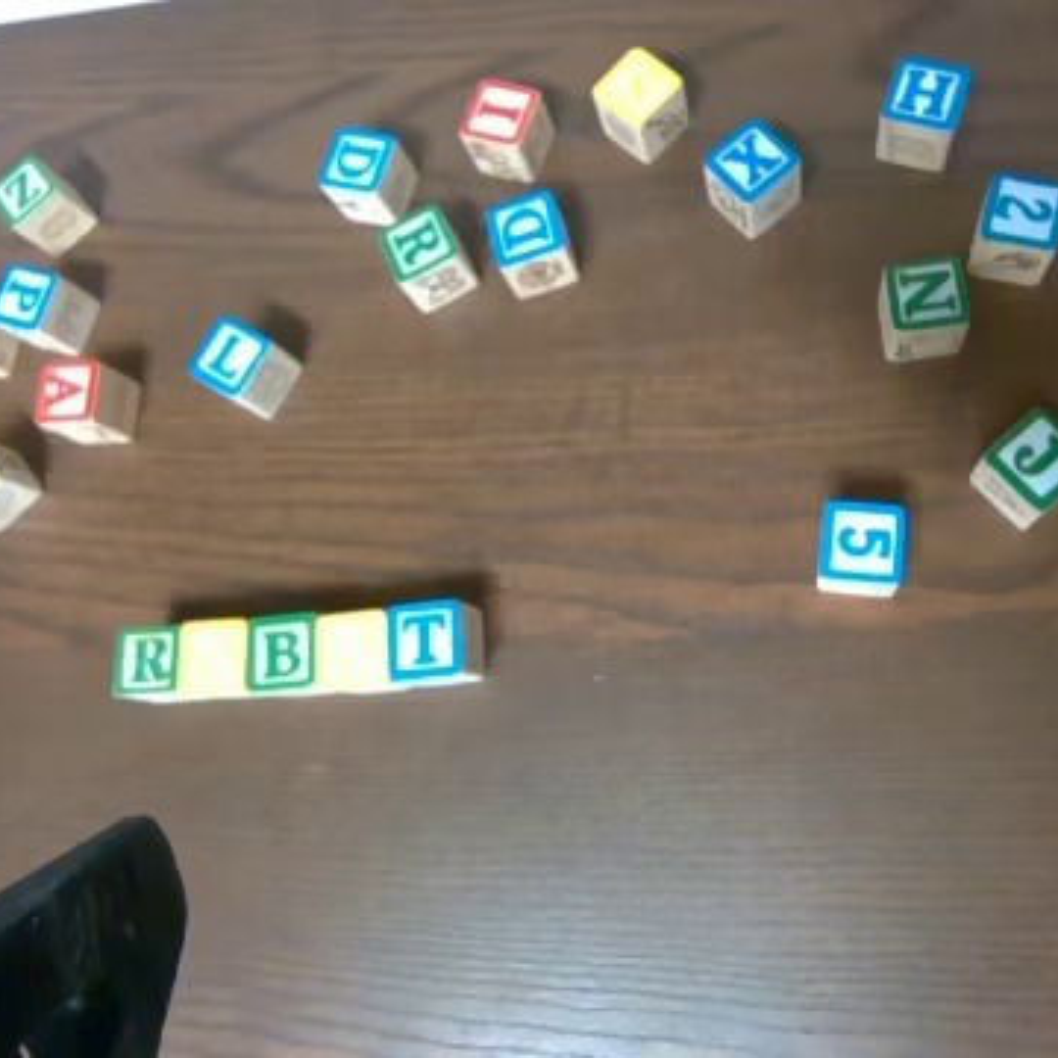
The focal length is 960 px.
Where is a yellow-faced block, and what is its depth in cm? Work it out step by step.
Pixel: (213, 642)
Opposite edges: (213, 621), (213, 697)
Span in the image = 697 - 621 = 76 px
Physical span ≈ 3.1 cm
Distance = focal length × physical span / span in the image = 960 × 3.1 / 76 = 39.2 cm
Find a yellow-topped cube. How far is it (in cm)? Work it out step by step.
Pixel: (636, 89)
Opposite edges: (609, 72), (674, 136)
Span in the image = √((674 - 609)² + (136 - 72)²) = 91 px
Physical span ≈ 3.9 cm
Distance = focal length × physical span / span in the image = 960 × 3.9 / 91 = 41.1 cm
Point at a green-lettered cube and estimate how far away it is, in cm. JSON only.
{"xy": [1035, 465], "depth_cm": 35.3}
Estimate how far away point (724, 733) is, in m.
0.379
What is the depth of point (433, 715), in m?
0.400
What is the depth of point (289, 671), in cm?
38.2
